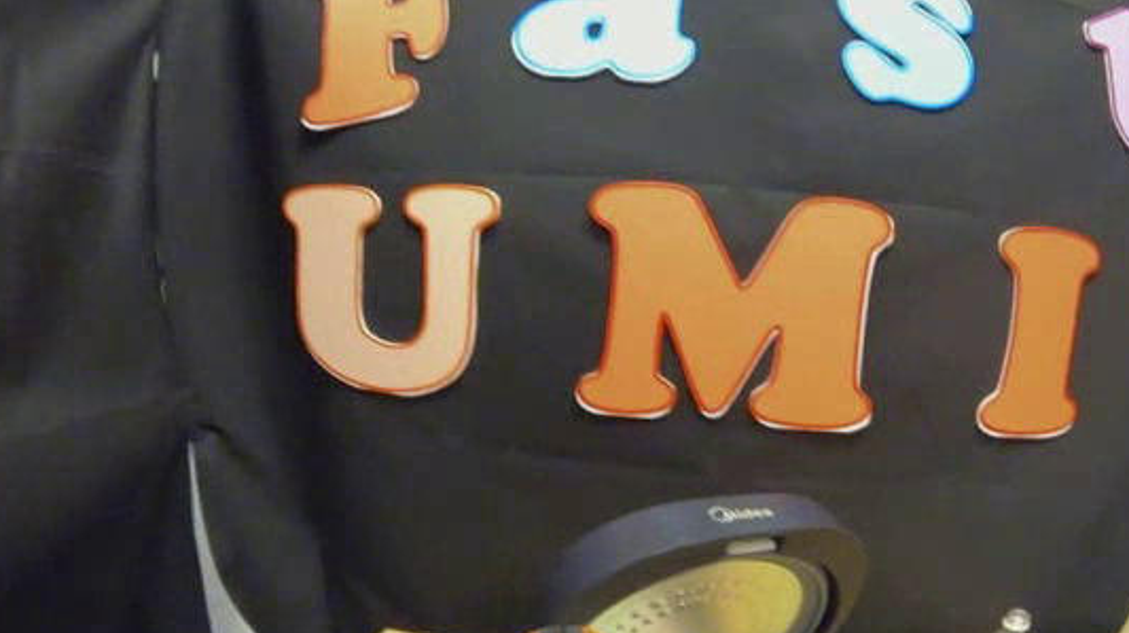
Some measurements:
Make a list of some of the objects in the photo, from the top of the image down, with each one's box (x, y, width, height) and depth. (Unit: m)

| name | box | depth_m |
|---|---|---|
| orange letter | [574, 182, 320, 250] | 0.780 |
| orange letter | [284, 184, 216, 212] | 0.914 |
| orange letter | [976, 227, 125, 213] | 0.732 |

